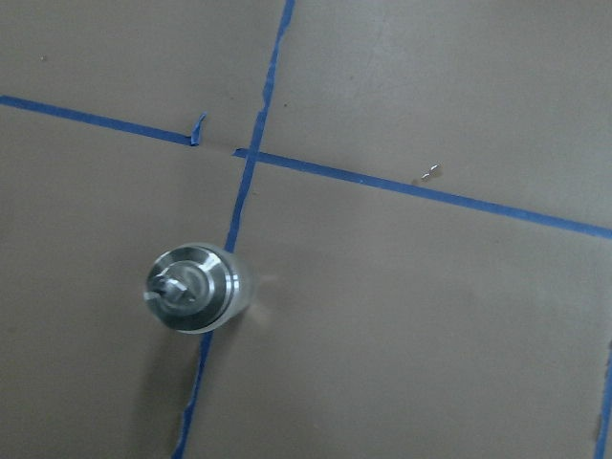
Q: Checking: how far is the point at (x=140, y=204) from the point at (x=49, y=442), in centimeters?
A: 23.8 centimeters
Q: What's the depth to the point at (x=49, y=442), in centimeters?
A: 41.2 centimeters
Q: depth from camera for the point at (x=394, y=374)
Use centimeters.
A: 43.4 centimeters
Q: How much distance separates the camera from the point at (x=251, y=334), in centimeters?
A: 43.0 centimeters
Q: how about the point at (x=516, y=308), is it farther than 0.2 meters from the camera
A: yes
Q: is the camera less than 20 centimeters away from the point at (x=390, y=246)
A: no
